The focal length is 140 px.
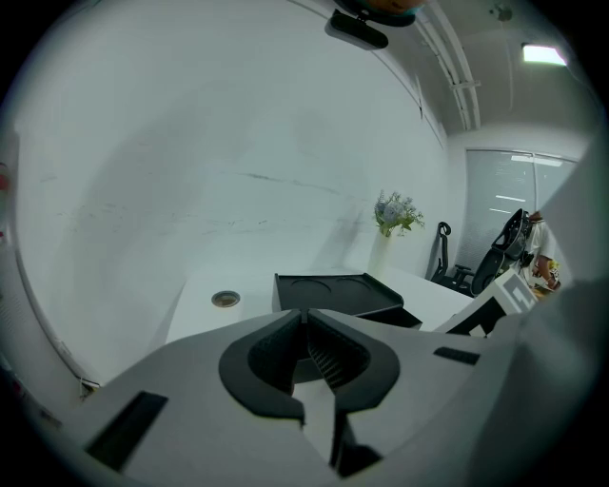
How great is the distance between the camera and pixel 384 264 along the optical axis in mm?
485

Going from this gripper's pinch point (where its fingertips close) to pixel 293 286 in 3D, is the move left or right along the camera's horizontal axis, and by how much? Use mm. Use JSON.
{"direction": "left", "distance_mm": 28}

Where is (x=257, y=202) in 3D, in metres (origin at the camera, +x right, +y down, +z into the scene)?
(-0.128, -0.110, 0.375)

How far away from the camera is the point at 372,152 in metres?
0.55

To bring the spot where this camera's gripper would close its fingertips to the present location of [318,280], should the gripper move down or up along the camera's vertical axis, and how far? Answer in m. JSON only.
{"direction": "down", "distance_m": 0.029}

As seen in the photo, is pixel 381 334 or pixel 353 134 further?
pixel 353 134

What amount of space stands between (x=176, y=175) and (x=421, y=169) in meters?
1.40

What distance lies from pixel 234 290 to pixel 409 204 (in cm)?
61.0

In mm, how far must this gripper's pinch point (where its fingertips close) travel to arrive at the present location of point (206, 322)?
238

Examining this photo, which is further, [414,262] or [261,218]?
[414,262]

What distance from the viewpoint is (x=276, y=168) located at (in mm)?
377

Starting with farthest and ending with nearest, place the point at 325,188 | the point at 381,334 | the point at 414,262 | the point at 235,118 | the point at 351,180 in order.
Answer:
the point at 414,262 → the point at 351,180 → the point at 325,188 → the point at 235,118 → the point at 381,334

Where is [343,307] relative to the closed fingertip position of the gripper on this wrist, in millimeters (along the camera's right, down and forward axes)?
(57, 54, 109)

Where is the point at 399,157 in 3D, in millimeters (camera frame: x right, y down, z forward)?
(546, -489, 669)

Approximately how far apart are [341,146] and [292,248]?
16.20 inches

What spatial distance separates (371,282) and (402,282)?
305 mm

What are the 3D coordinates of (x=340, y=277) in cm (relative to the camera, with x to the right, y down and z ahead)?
(8.5, 8.4, 33.2)

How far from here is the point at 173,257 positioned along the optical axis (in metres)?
0.29

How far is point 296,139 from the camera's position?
382mm

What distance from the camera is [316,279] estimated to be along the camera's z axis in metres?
0.31

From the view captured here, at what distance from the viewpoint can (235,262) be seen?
0.38 metres

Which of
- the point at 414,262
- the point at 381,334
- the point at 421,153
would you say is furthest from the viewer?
the point at 414,262

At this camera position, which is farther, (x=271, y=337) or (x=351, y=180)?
(x=351, y=180)

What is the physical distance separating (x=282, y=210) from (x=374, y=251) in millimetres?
353

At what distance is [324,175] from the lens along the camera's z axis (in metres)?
0.46

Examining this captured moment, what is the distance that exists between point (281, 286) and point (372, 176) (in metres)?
0.61

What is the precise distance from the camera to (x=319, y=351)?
0.09 metres
